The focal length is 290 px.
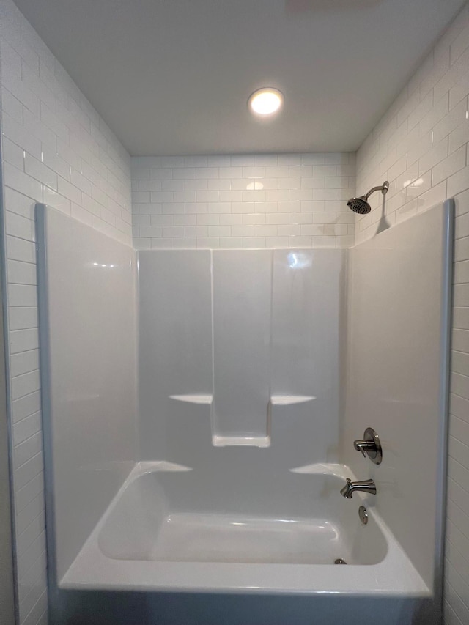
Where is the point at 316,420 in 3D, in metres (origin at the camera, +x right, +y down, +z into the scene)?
(0.51, 0.67, 1.81)

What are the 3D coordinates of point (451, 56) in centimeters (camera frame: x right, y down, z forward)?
(72, -85, 96)

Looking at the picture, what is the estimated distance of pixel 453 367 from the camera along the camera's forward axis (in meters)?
0.94

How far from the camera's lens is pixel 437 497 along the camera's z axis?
38.1 inches

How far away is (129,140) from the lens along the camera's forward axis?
1648 millimetres

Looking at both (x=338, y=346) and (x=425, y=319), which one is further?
(x=338, y=346)

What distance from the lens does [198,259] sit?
181 centimetres

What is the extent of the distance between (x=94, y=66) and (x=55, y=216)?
625 millimetres

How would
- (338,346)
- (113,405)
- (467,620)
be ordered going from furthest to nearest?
(338,346) → (113,405) → (467,620)

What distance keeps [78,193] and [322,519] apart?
2.18m

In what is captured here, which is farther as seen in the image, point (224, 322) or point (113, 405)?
point (224, 322)

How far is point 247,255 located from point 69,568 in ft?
5.42

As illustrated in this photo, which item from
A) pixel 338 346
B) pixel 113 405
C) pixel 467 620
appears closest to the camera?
pixel 467 620

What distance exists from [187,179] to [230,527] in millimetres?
2159

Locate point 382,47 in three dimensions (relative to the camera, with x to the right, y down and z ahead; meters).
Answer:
(0.53, -0.94, 1.03)

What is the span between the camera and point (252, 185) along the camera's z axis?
6.02ft

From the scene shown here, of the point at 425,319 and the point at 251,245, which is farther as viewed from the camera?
the point at 251,245

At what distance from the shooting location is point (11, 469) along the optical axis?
851mm

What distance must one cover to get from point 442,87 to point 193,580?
6.37 ft

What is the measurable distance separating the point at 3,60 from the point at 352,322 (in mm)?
1803

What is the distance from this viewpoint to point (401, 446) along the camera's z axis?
117 cm

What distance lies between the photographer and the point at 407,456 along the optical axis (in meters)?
1.13

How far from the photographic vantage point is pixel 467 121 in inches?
34.9
